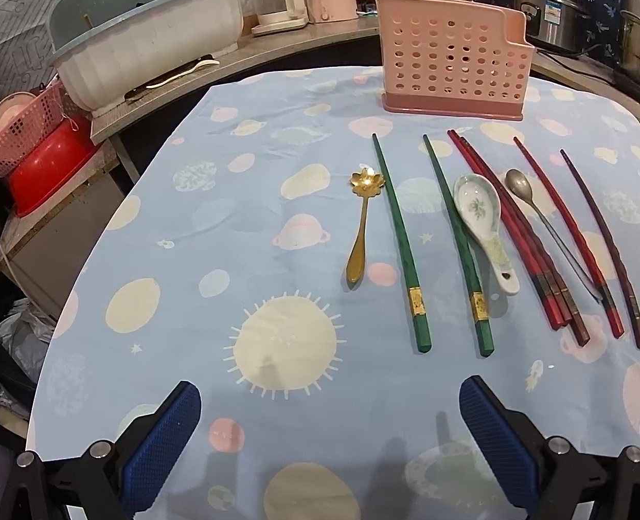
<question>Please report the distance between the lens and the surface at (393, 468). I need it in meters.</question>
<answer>about 0.124 m</answer>
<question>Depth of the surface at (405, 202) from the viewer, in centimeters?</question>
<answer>about 24.3 cm</answer>
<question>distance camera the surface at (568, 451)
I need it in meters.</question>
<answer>about 0.053 m</answer>
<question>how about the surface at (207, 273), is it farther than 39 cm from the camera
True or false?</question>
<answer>false</answer>
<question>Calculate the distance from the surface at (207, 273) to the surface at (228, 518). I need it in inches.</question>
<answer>about 6.6 in</answer>
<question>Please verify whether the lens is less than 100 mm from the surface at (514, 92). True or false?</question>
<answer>false</answer>
